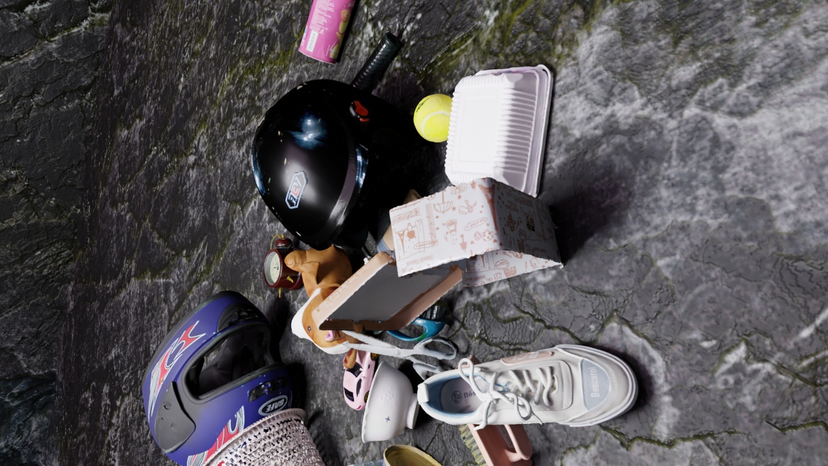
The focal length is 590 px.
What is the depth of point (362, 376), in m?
0.943
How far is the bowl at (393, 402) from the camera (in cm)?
85.6
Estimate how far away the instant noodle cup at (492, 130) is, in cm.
75.3
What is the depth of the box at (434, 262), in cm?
69.7
